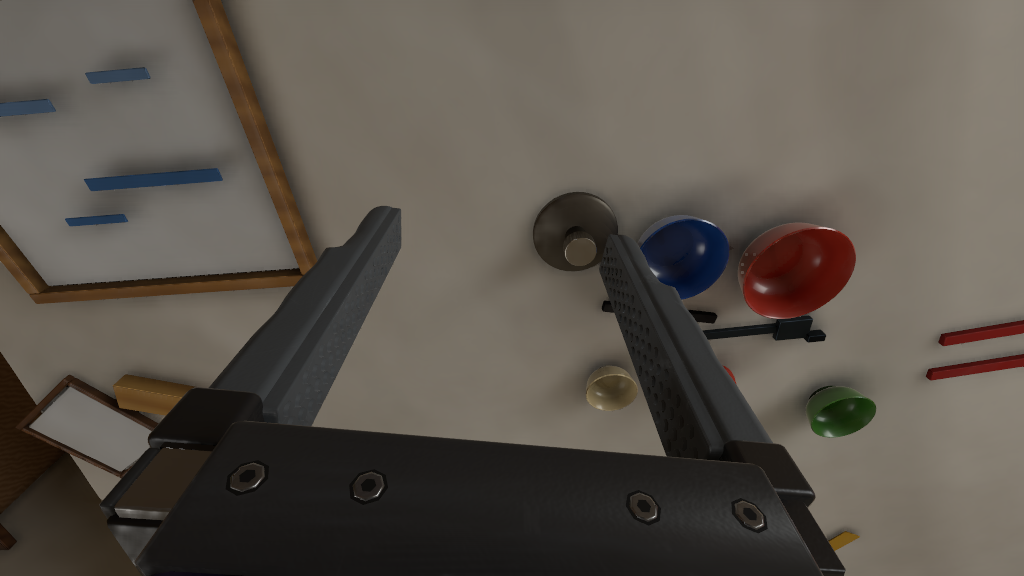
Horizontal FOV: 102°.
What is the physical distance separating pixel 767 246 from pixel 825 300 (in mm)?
121

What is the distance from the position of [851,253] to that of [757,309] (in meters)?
0.11

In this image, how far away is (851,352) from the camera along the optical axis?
0.62 metres

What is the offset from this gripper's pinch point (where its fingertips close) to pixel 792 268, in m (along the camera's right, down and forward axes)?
(0.364, -0.006, 0.369)

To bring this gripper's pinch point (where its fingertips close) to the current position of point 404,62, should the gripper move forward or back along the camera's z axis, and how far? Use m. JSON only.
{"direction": "forward", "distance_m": 0.251}

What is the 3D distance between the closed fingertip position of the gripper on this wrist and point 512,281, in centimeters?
38.7

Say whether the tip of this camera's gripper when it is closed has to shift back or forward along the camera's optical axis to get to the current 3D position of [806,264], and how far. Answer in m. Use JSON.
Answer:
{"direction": "forward", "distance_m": 0.361}

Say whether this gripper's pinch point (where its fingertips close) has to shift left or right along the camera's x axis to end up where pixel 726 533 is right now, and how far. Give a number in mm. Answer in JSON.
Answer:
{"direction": "right", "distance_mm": 32}

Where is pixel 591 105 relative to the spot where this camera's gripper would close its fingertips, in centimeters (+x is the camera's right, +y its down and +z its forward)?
(8.7, -17.3, 27.2)

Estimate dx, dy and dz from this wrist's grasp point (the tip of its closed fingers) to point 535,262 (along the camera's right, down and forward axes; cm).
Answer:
(3.3, -1.4, 37.2)

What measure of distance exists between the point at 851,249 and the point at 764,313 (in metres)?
0.11

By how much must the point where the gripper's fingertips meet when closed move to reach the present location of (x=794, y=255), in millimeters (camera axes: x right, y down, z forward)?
(360, -22, 359)

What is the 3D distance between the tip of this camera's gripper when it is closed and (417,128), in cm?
33.8

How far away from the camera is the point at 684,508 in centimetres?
5.8

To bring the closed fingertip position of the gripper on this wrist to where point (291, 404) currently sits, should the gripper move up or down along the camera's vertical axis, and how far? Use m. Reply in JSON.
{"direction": "down", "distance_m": 0.041}

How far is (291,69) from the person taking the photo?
0.42 metres

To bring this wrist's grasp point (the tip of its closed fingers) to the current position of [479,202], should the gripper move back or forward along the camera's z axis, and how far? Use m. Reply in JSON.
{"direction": "forward", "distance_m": 0.329}

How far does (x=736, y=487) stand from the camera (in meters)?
0.06

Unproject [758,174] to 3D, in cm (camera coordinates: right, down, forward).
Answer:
(28.3, -13.0, 47.9)

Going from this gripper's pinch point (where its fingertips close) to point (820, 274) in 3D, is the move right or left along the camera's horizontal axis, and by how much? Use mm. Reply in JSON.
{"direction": "right", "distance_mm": 387}
